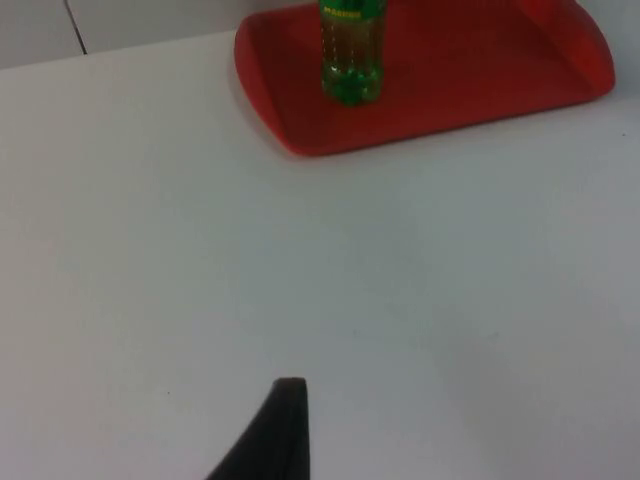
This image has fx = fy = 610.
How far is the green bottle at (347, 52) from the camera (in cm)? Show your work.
Physical size ≈ 5.6 cm
Edges: (323, 52), (381, 52)
Size in pixels = 381 − 323 = 58 px
Distance = focal length × physical size / size in pixels = 610 × 5.6 / 58 = 58.9 cm
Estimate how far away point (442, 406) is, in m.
0.421
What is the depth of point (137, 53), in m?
0.699
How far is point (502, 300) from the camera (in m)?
0.475
